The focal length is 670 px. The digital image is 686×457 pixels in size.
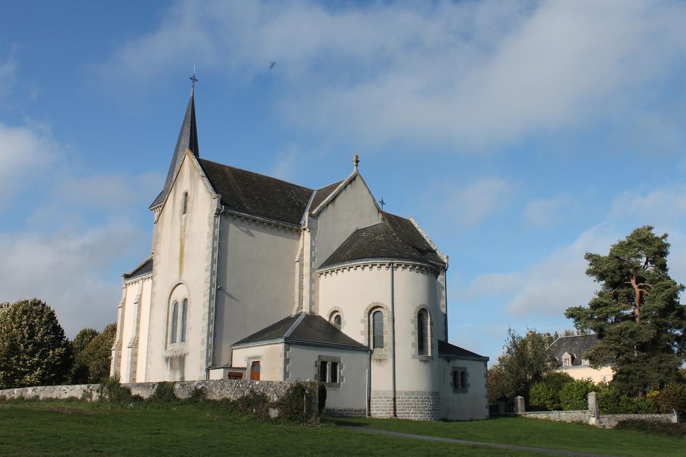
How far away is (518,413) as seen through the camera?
132 feet

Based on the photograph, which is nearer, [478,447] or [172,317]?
[478,447]

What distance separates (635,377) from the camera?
39165mm

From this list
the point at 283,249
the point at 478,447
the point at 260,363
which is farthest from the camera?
the point at 283,249

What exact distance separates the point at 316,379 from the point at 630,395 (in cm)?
2063

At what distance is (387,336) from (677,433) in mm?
14082

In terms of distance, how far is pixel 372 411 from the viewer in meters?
32.0

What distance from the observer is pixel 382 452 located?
17738mm

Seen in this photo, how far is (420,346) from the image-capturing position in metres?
33.5

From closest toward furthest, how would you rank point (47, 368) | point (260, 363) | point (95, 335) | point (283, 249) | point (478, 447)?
1. point (478, 447)
2. point (260, 363)
3. point (283, 249)
4. point (47, 368)
5. point (95, 335)

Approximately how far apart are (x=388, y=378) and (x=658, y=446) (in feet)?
40.0

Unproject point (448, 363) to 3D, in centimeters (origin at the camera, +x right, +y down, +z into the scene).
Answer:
(578, 739, 3663)

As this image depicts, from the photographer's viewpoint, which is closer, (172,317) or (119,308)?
(172,317)

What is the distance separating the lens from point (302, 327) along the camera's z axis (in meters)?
32.8

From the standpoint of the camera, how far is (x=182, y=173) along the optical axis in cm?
3890

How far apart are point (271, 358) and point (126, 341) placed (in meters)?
21.3

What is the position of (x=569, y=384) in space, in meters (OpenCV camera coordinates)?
(14.08, 9.74, 41.34)

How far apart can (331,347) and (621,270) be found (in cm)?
2129

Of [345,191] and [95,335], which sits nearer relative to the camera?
[345,191]

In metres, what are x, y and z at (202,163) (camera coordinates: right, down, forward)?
(-7.93, -3.70, 38.00)

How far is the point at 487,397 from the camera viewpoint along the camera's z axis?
38.7m

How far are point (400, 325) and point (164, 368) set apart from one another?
13.2 m

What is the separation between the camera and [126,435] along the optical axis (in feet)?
59.8
